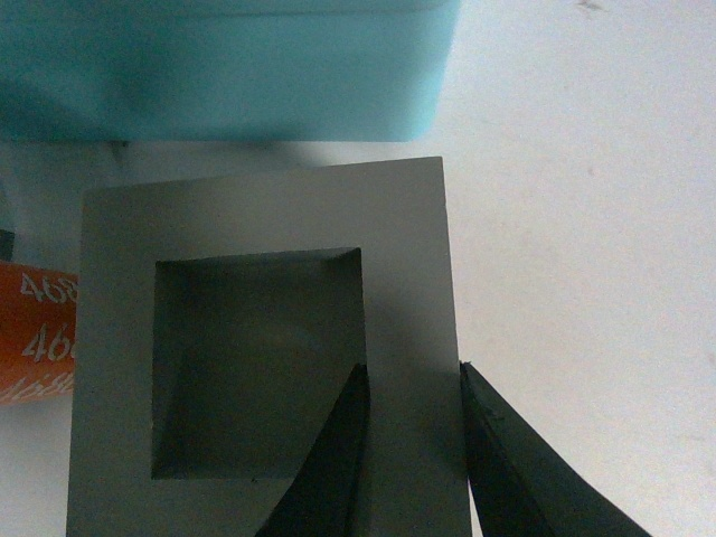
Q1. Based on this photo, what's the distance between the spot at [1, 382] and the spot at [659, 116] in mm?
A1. 262

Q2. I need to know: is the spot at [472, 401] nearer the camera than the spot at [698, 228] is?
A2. Yes

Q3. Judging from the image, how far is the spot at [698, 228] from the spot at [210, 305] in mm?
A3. 193

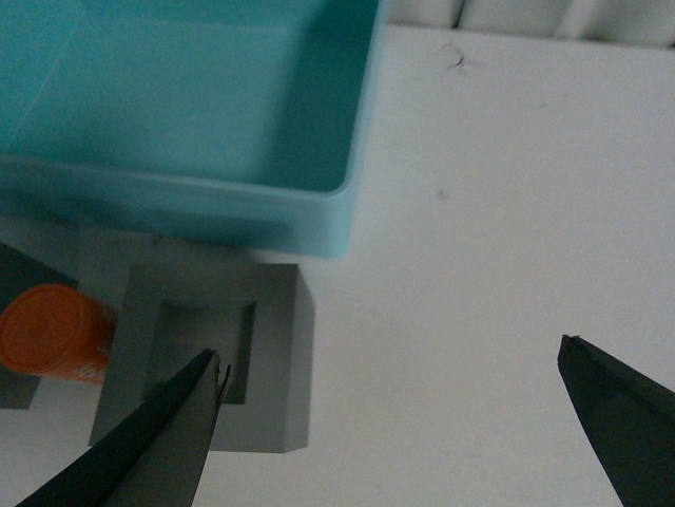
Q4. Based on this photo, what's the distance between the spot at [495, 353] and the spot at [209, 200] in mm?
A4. 202

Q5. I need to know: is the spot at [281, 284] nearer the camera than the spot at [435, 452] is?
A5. Yes

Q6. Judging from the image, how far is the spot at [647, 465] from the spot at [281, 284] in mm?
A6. 165

